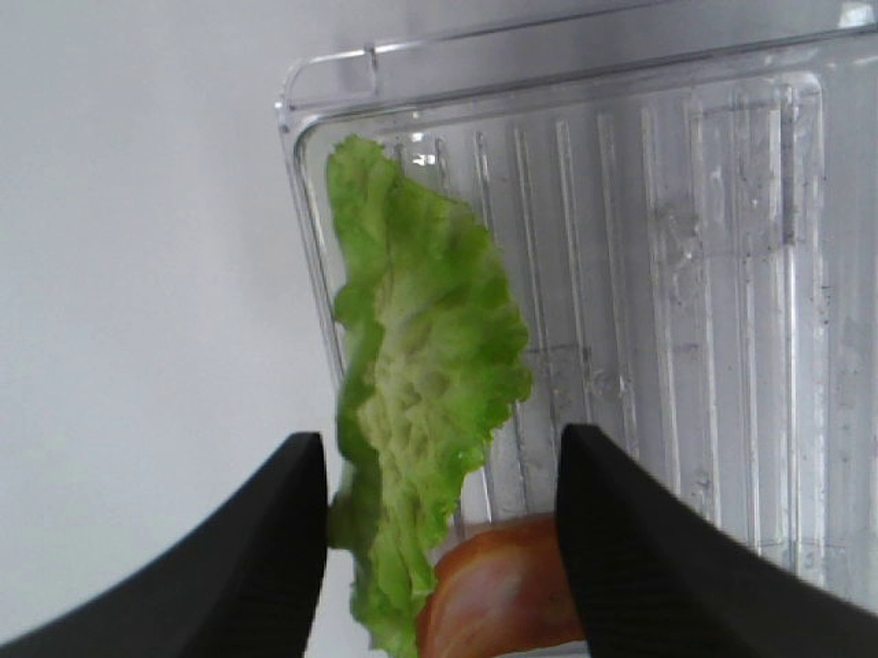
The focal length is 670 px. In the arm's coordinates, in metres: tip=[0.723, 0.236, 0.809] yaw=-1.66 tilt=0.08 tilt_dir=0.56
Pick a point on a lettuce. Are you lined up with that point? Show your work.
Lettuce: at (436, 373)
Where the gripper would land: (444, 344)
Error right in the image ≈ -0.002 m
Error up in the image ≈ -0.008 m
Image right, in the arm's axes = (cos(yaw), sin(yaw)) = (cos(-1.66), sin(-1.66)) = (-0.089, -0.996)
Image up, in the arm's axes = (-sin(yaw), cos(yaw)) = (0.996, -0.089)
Move = error right * image right + error up * image up = -0.002 * (-0.089, -0.996) + (-0.008) * (0.996, -0.089) = (-0.008, 0.003) m
Target = tip + move = (0.723, 0.236) + (-0.008, 0.003) = (0.715, 0.239) m
Length of the move = sqrt((-0.008)^2 + 0.003^2) = 0.009 m
Lined up (within 0.02 m)? 0.009 < 0.02, so yes
